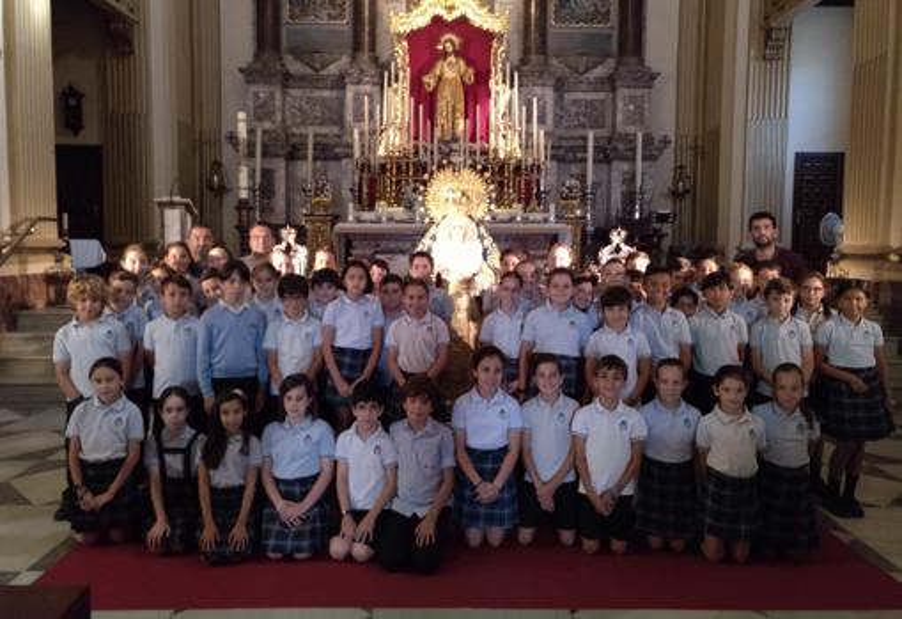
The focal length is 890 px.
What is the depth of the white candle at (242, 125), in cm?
1000.0
